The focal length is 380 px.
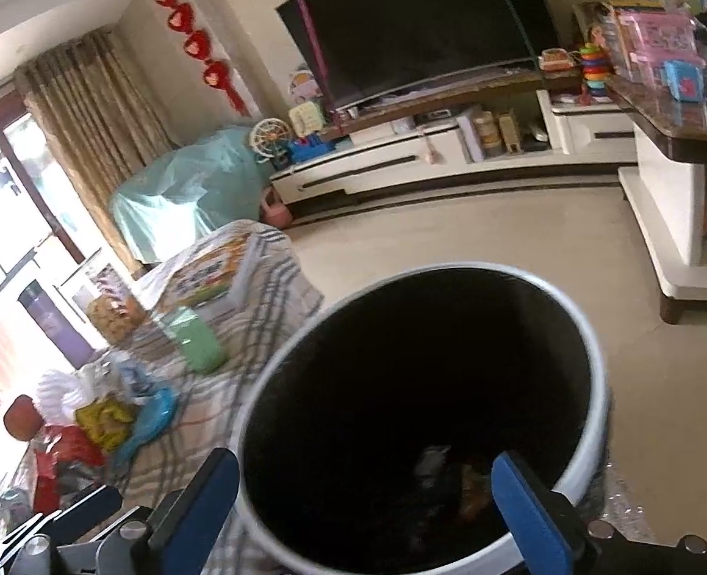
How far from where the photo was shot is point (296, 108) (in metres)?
1.89

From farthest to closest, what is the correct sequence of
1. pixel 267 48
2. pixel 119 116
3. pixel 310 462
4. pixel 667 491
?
pixel 119 116 > pixel 267 48 > pixel 667 491 > pixel 310 462

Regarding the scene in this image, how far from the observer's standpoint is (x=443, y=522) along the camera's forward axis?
0.23m

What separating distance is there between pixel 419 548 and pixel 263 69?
2.39 m

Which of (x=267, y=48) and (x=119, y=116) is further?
(x=119, y=116)

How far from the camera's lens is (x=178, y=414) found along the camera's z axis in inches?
10.79

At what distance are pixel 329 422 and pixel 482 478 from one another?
5.29 inches

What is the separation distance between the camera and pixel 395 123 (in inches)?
62.79

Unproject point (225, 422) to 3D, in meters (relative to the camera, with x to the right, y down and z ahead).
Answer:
(-0.088, 0.089, 0.232)

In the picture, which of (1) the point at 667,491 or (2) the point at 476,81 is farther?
(2) the point at 476,81

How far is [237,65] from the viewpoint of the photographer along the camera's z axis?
6.308 feet

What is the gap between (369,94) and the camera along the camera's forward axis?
1636 mm

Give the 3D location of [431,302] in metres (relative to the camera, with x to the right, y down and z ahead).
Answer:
(0.051, 0.009, 0.244)

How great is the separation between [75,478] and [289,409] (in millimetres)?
231

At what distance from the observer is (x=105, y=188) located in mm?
2092

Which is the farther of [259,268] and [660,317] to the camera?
[660,317]

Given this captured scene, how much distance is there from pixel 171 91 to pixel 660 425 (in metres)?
3.14

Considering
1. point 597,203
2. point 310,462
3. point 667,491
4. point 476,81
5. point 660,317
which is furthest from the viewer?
point 476,81

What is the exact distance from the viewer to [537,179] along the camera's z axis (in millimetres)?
1377

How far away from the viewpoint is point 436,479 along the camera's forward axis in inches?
10.53

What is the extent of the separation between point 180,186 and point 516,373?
84.09 inches

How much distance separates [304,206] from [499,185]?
1081 mm

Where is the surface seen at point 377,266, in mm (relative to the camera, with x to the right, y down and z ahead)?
(90, -79, 1391)
